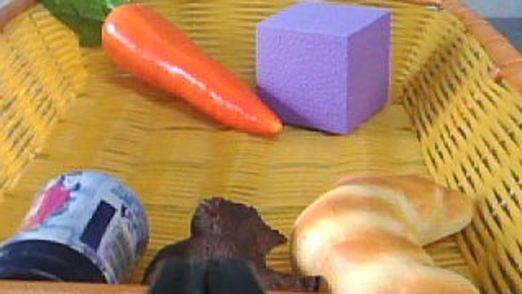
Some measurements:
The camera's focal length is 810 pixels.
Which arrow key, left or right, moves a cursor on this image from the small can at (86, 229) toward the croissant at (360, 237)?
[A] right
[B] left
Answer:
A
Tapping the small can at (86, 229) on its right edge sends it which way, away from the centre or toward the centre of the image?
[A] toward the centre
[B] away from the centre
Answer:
B
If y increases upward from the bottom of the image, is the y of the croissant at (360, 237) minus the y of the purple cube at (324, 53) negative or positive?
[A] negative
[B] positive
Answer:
A
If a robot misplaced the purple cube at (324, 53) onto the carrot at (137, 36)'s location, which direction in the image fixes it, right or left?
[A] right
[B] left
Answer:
A
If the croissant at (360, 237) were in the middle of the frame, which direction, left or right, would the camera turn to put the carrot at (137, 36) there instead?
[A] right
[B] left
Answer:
B
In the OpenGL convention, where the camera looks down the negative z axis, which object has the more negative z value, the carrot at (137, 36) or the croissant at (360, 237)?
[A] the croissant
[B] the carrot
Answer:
B
